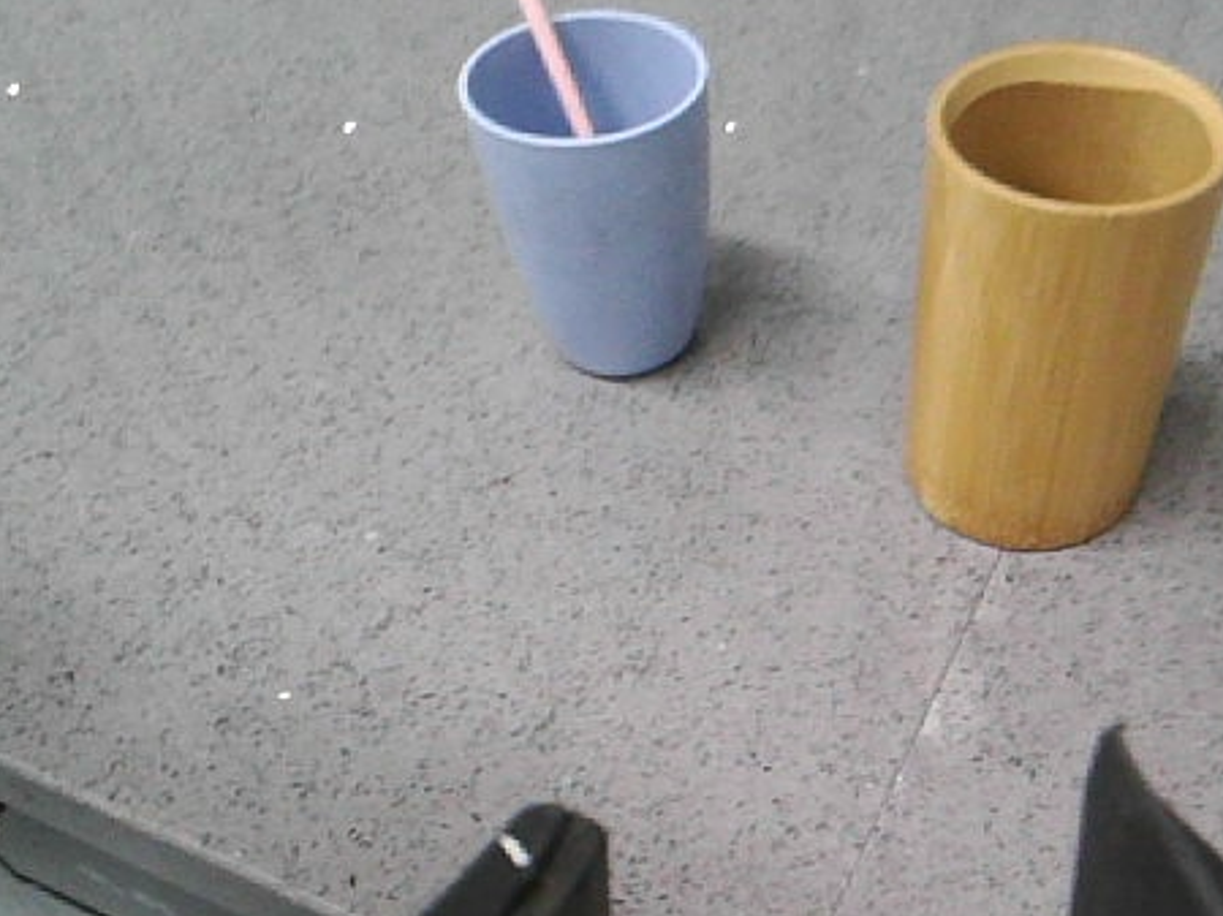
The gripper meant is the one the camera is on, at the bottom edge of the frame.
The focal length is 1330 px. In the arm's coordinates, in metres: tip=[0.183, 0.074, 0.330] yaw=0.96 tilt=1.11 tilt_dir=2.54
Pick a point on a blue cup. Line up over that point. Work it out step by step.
Blue cup: pixel (601, 216)
Spot straight below the gripper: below the picture
Error right in the picture ≈ -0.072 m
Error up in the picture ≈ 0.302 m
Picture right, in the arm's axes = (cos(yaw), sin(yaw)) = (cos(0.96), sin(0.96)) = (0.574, 0.819)
Picture up, in the arm's axes = (-sin(yaw), cos(yaw)) = (-0.819, 0.574)
Move = error right × picture right + error up × picture up = -0.072 × (0.574, 0.819) + 0.302 × (-0.819, 0.574) = (-0.289, 0.114) m
New position = tip + move = (0.183, 0.074) + (-0.289, 0.114) = (-0.106, 0.188) m
Length of the move = √((-0.289)² + 0.114²) = 0.311 m
Lined up before moving (within 0.02 m)? 0.311 ≥ 0.02, so no
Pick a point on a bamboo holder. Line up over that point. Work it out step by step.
Bamboo holder: pixel (1077, 156)
Spot straight below the gripper: below the picture
Error right in the picture ≈ 0.073 m
Error up in the picture ≈ 0.298 m
Picture right, in the arm's axes = (cos(yaw), sin(yaw)) = (cos(0.96), sin(0.96)) = (0.574, 0.819)
Picture up, in the arm's axes = (-sin(yaw), cos(yaw)) = (-0.819, 0.574)
Move = error right × picture right + error up × picture up = 0.073 × (0.574, 0.819) + 0.298 × (-0.819, 0.574) = (-0.202, 0.231) m
New position = tip + move = (0.183, 0.074) + (-0.202, 0.231) = (-0.019, 0.305) m
Length of the move = √((-0.202)² + 0.231²) = 0.307 m
Lined up before moving (within 0.02 m)? 0.307 ≥ 0.02, so no
